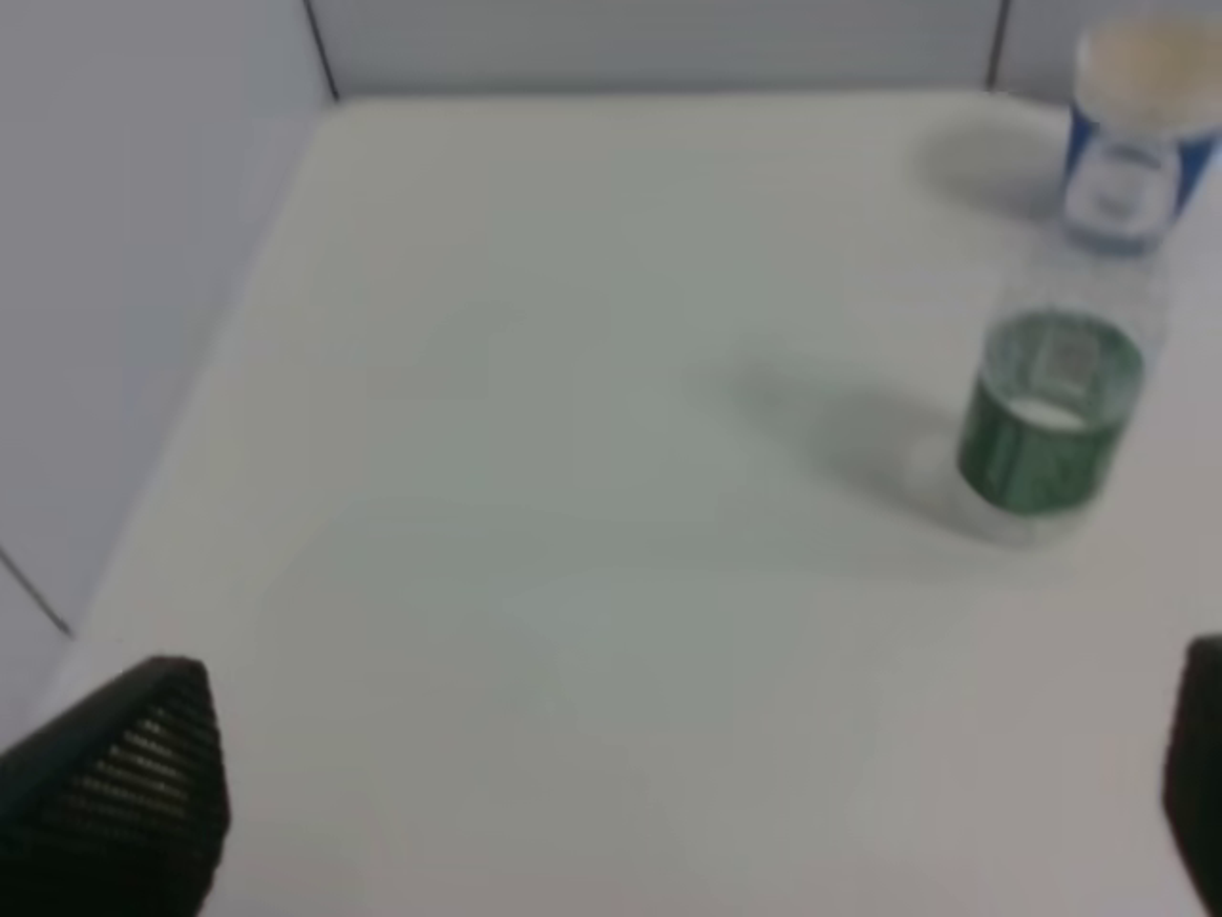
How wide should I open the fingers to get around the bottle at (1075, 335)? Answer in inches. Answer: In reality, the bottle at (1075, 335) is 2.1 in wide.
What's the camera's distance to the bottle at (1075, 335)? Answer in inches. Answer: In this image, the depth of the bottle at (1075, 335) is roughly 15.4 in.
